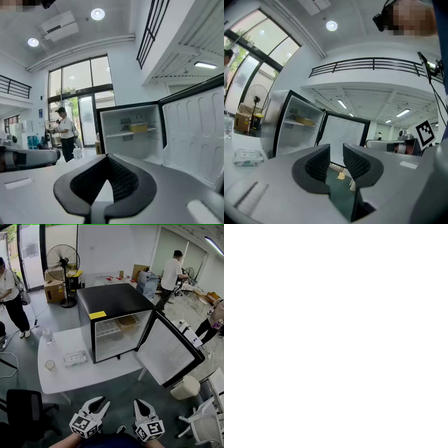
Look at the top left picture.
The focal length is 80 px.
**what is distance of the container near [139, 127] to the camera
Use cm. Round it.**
52 cm.

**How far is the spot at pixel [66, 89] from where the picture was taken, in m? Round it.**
3.56 m.

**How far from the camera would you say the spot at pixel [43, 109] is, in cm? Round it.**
324 cm.

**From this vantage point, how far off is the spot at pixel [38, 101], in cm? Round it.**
327 cm.

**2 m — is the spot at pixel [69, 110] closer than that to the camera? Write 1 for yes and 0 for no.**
0

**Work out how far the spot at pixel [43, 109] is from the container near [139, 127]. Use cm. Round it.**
434 cm.

